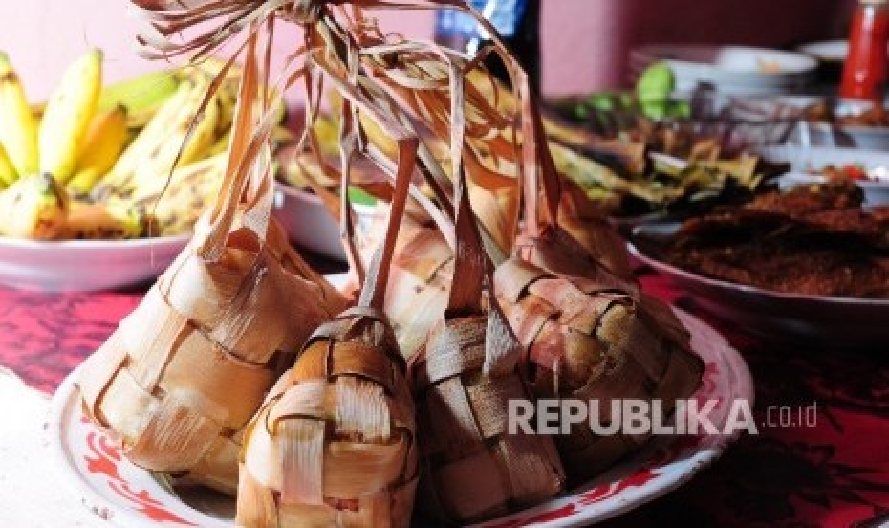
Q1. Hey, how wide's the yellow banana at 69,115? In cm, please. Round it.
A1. around 3 cm

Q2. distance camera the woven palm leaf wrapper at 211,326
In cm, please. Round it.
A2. around 84 cm

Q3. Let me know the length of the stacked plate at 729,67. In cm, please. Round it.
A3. around 20 cm

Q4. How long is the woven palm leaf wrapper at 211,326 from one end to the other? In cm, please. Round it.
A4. around 20 cm

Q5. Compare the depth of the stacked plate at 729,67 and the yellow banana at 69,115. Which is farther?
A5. the stacked plate

